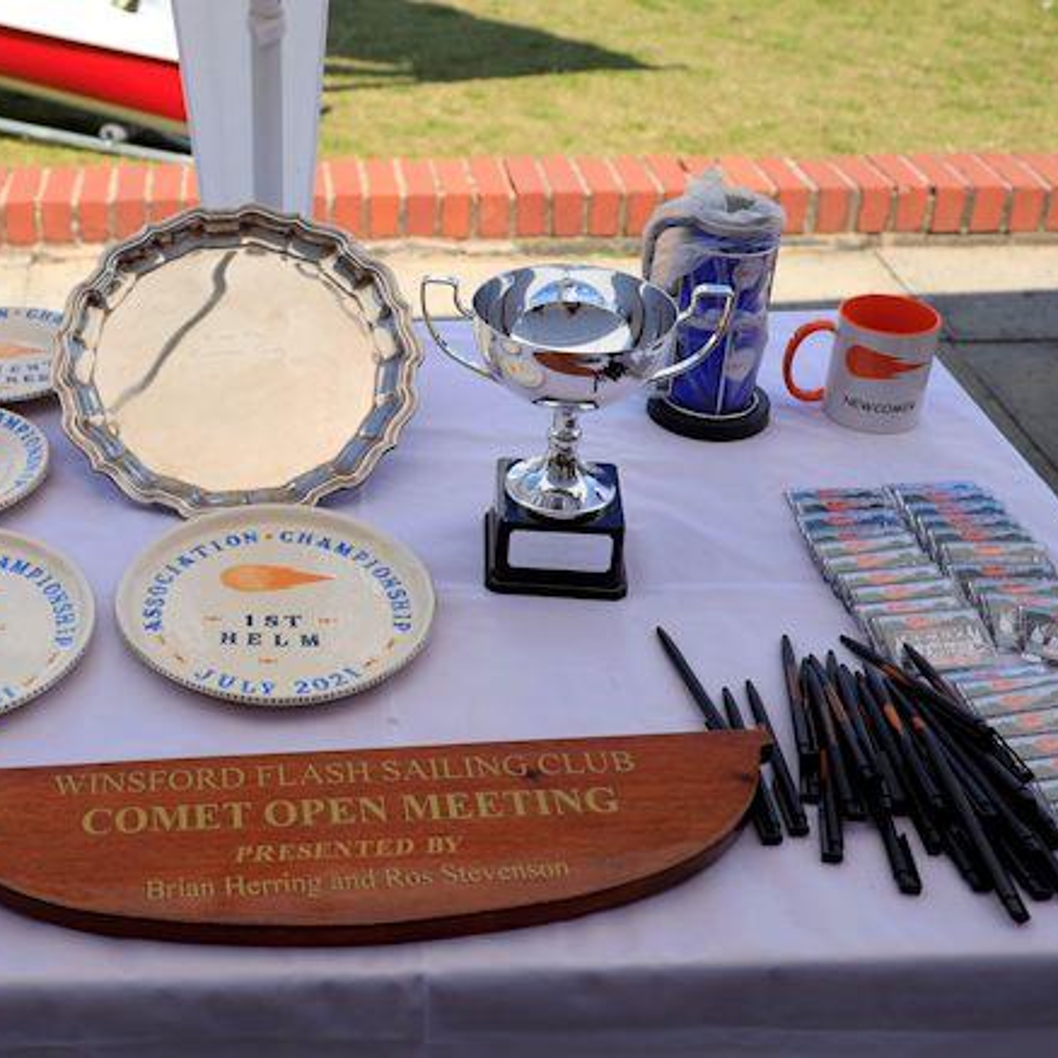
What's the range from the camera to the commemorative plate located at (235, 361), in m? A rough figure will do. ~1.26 m
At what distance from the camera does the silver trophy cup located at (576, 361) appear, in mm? ~1047 mm
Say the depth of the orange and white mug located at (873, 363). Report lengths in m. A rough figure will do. ~1.26 m
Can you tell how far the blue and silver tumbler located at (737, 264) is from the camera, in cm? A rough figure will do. ~121 cm
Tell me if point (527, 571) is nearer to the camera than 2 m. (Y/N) Y
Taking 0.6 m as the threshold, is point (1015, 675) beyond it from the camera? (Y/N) Y
